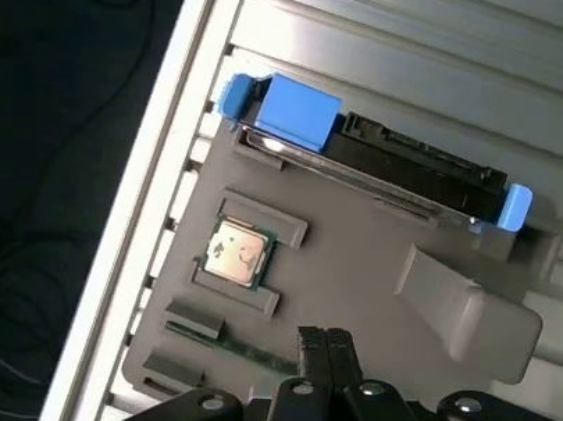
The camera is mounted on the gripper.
Query: Tell me the width of the small square chip in the real world.
A) 2.0 cm
B) 3.5 cm
C) 11.2 cm
D) 6.3 cm
Result: B
Query: Tell me the distance from the viewpoint to the small square chip.
A) 33.2 cm
B) 15.4 cm
Result: A
Query: The small square chip @ (239, 249) and the grey holder block @ (263, 299): distance?
A) 9.2 cm
B) 5.6 cm
C) 3.4 cm
Result: C
